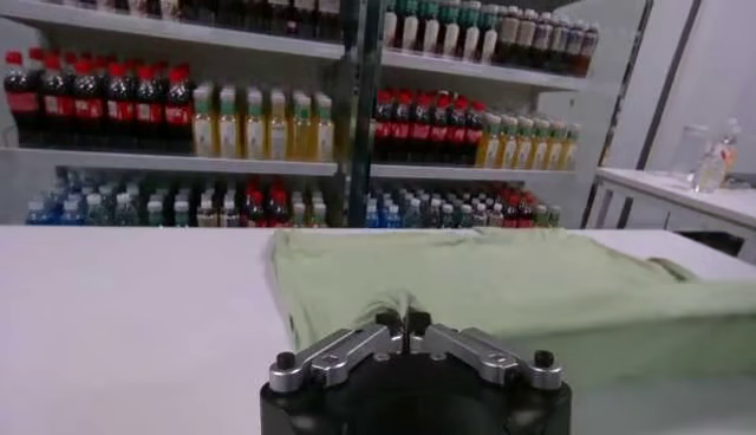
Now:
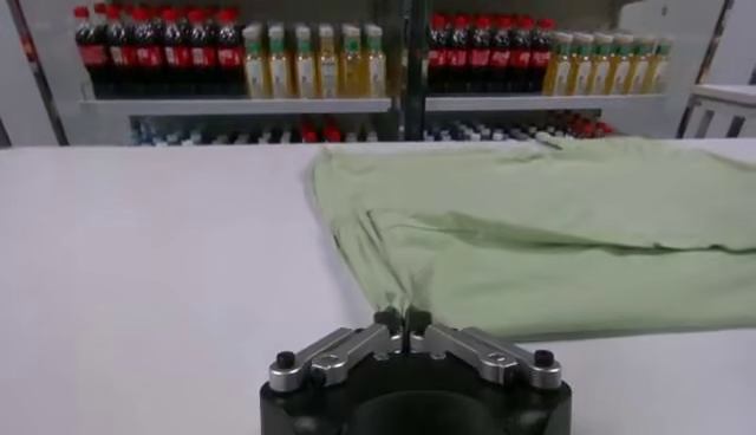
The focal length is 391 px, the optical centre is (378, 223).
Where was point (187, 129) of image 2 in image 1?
[123, 181]
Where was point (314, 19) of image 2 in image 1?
[265, 80]
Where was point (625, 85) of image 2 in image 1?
[544, 162]
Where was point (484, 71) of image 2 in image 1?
[424, 143]
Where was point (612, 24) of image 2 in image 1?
[532, 106]
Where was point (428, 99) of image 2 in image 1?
[372, 166]
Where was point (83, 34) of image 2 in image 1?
[13, 81]
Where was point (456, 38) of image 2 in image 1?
[400, 113]
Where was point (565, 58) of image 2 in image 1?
[494, 137]
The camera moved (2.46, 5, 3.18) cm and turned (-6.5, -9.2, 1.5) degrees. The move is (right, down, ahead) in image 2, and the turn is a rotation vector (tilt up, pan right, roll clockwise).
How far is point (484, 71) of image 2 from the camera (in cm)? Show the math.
Match in image 1: (424, 143)
Lens distortion: small
Without the rotation = (424, 143) rotated by (6.5, 9.2, -1.5) degrees = (489, 90)
Parallax in y = 90 - 71 = 19 px
Pixels from centre = 90 - 223 = -133 px
Depth = (focal length * move down - pixels from centre * move ahead) / parallax = (391 * 5 - (-133) * 3.18) / 19 = (1955 - (-422.94)) / 19 = 2377.94 / 19 = 125.2 cm
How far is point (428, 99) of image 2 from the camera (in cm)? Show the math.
Match in image 1: (372, 166)
Lens distortion: small
Without the rotation = (372, 166) rotated by (6.5, 9.2, -1.5) degrees = (434, 118)
Parallax in y = 118 - 99 = 19 px
Pixels from centre = 118 - 223 = -105 px
Depth = (focal length * move down - pixels from centre * move ahead) / parallax = (391 * 5 - (-105) * 3.18) / 19 = (1955 - (-333.9)) / 19 = 2288.9 / 19 = 120.5 cm
